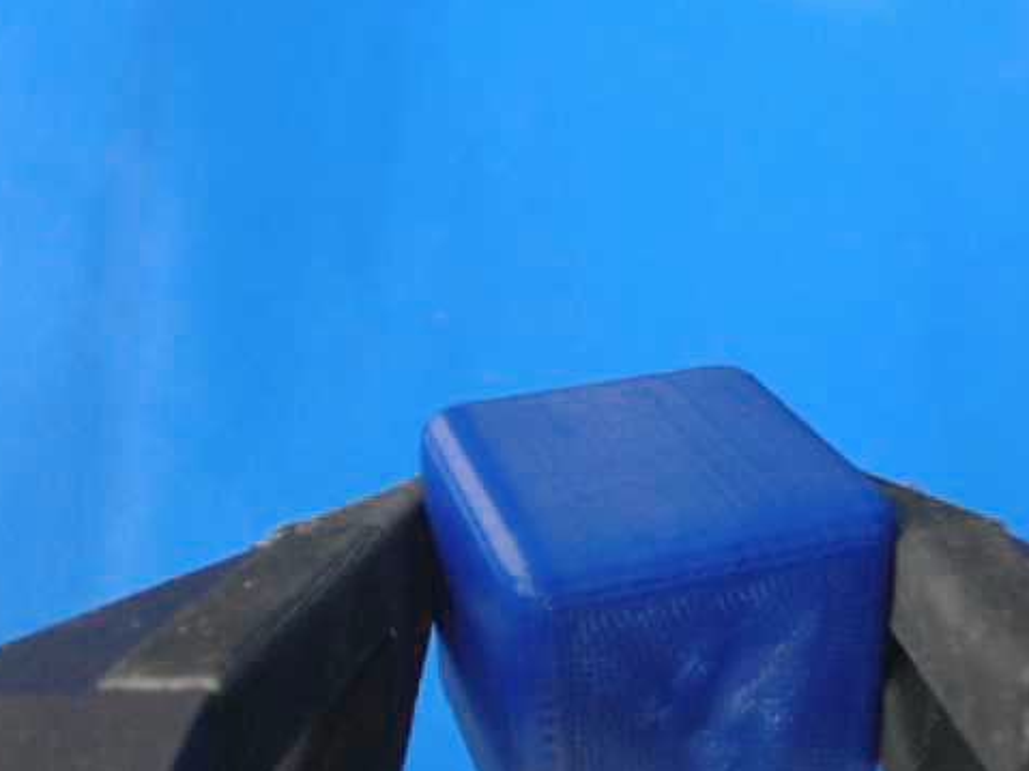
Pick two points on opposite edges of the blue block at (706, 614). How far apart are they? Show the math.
Physical size ~ 4.6 cm
Opposite edges: (442, 655), (888, 587)
Size in pixels = sqrt((888 - 442)**2 + (655 - 587)**2) = 451 px
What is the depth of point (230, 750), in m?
0.097
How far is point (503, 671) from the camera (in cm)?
12.6
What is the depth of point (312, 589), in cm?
11.4
